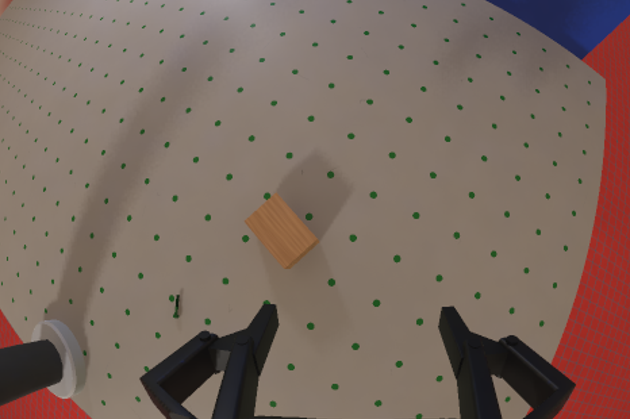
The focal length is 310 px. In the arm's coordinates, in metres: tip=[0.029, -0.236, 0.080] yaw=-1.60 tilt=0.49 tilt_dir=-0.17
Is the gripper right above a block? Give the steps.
Block: pixel (281, 231)
Where the gripper would land: (348, 294)
Gap right in the image ≈ -0.051 m
Gap up in the image ≈ 0.047 m
Image right, in the arm's axes = (cos(yaw), sin(yaw)) = (cos(-1.60), sin(-1.60)) = (-0.029, -1.000)
Image up, in the arm's axes = (-sin(yaw), cos(yaw)) = (1.000, -0.029)
Move = gap right * image right + gap up * image up = -0.051 * (-0.029, -1.000) + 0.047 * (1.000, -0.029) = (0.048, 0.050) m
New position = tip + move = (0.029, -0.236) + (0.048, 0.050) = (0.077, -0.186) m
Length of the move = sqrt(0.048^2 + 0.050^2) = 0.069 m
Lined up (within 0.02 m)? 0.069 >= 0.02, so no
